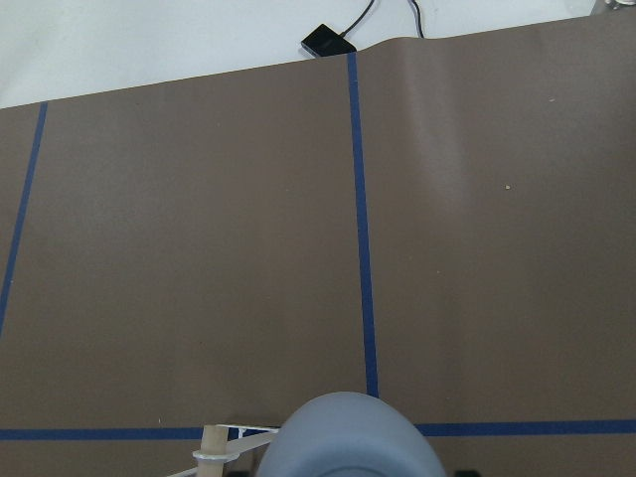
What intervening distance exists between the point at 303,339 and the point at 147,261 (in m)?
0.192

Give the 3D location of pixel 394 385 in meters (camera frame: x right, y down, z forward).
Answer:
(0.067, 0.127, 0.404)

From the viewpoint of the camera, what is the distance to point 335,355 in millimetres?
423

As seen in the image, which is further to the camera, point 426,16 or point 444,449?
point 426,16

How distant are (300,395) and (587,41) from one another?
45.6 centimetres

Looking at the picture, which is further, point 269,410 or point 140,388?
point 140,388

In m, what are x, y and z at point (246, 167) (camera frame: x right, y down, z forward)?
(-0.078, -0.080, 0.505)

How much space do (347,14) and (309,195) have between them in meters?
0.346

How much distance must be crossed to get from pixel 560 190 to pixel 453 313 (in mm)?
154

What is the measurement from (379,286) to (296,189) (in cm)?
13.5

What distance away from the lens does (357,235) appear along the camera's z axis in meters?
0.455

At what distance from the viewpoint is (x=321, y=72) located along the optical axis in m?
0.525

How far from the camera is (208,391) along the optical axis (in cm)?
43.5

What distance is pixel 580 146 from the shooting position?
0.438 m

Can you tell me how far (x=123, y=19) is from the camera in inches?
29.90

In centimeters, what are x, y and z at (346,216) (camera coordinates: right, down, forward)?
(2.8, -2.5, 46.4)

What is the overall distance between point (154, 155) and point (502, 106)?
384 millimetres

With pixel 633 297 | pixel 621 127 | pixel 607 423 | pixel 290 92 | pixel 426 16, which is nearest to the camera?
pixel 607 423

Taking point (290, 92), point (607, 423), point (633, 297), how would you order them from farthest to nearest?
point (290, 92), point (633, 297), point (607, 423)

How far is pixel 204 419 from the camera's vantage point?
16.81 inches

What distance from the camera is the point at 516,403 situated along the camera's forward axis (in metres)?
0.381

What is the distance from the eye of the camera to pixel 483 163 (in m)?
0.452
